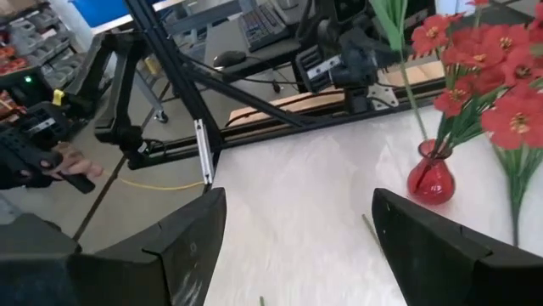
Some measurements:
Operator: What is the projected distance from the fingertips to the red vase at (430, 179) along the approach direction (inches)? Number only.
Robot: 11.1
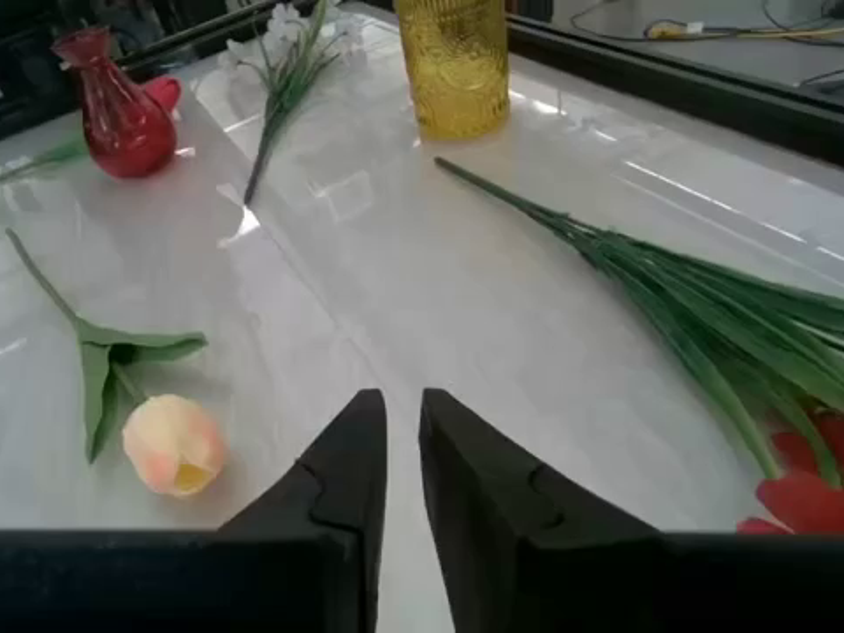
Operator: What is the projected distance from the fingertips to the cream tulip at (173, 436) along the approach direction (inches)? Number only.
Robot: 3.2
